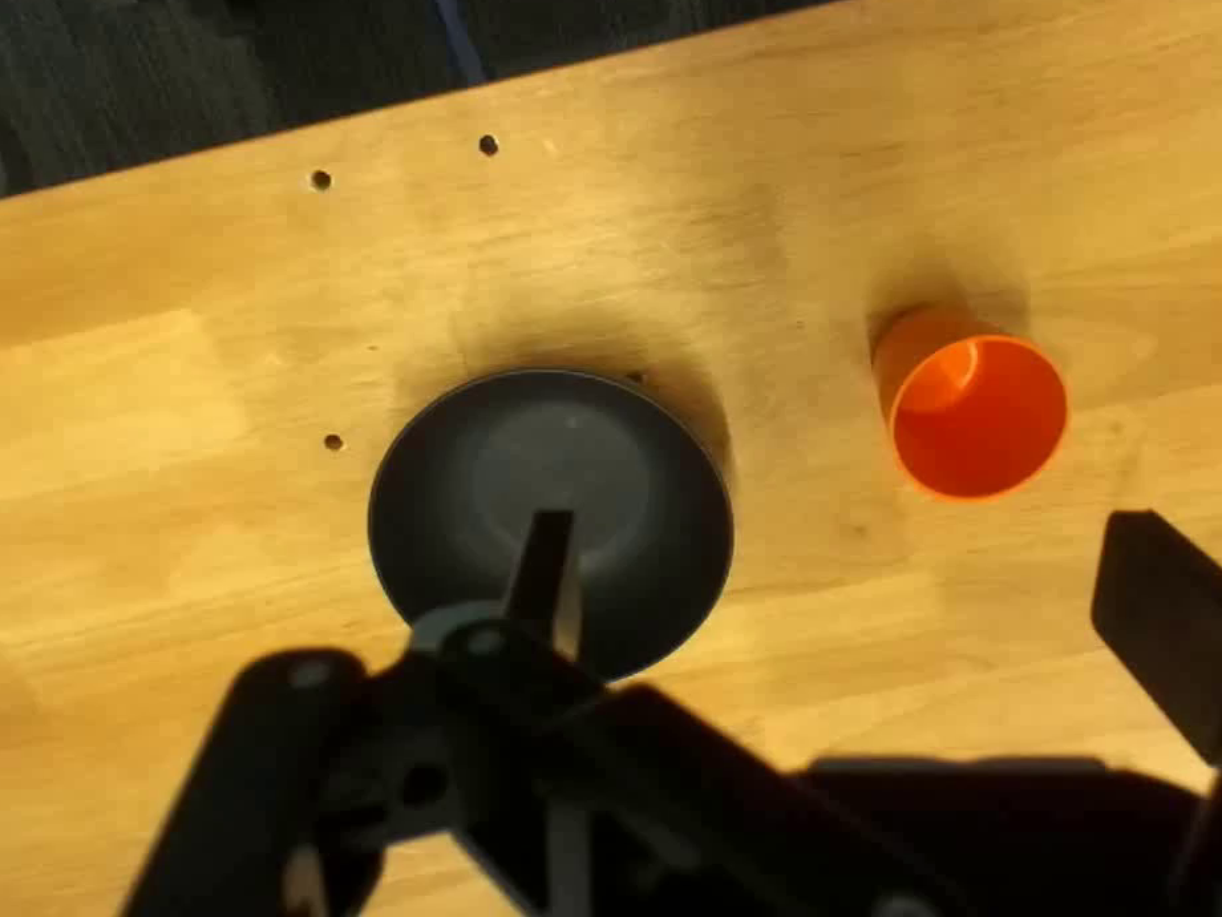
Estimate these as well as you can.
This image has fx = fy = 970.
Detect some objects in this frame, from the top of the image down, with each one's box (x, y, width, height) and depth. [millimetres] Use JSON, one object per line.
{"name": "orange cup", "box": [873, 307, 195, 194], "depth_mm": 482}
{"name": "black bowl", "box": [368, 368, 365, 312], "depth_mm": 517}

